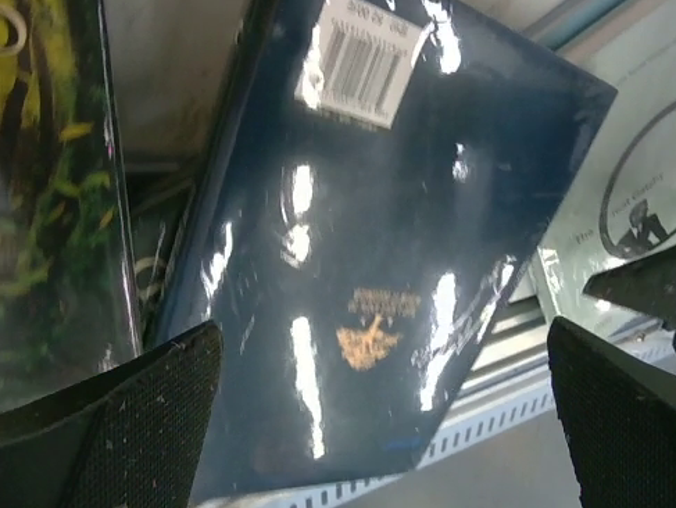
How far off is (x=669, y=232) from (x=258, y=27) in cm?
29.6

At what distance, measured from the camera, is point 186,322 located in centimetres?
18.7

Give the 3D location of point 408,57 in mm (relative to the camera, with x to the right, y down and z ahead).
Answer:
(22, -62, 169)

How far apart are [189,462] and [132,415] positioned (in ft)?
0.108

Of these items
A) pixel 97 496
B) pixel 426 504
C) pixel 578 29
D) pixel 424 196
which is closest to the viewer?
pixel 97 496

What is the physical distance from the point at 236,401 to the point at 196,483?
0.042 m

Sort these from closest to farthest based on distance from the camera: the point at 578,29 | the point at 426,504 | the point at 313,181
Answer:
the point at 313,181
the point at 578,29
the point at 426,504

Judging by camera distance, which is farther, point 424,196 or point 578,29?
point 578,29

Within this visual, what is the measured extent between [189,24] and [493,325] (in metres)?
0.180

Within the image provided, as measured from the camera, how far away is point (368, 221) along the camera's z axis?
19.4 cm

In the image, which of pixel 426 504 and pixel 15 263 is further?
pixel 426 504

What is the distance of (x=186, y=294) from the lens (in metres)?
0.182

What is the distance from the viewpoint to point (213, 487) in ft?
0.746

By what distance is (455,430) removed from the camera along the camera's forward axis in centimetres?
40.2

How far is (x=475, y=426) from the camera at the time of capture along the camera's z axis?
412 mm

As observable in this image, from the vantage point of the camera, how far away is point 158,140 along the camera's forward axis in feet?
0.686

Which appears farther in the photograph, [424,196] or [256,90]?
[424,196]

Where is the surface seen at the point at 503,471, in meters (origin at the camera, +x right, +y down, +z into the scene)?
(0.149, 0.196, 0.475)

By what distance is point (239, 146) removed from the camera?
16.2 cm

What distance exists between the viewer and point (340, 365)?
0.224 metres

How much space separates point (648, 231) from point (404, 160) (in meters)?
0.210

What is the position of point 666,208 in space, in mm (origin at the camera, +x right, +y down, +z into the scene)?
(200, -28, 311)

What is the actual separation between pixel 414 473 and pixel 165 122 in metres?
0.322
